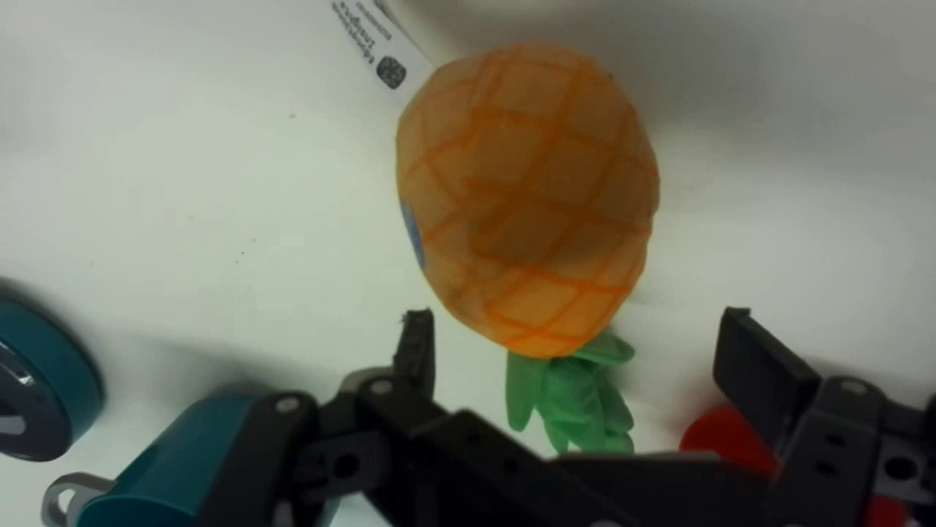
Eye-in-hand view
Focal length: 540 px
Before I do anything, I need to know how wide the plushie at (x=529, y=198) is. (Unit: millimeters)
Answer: That'd be about 71 mm.
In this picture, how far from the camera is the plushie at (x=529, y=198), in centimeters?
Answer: 14.2 cm.
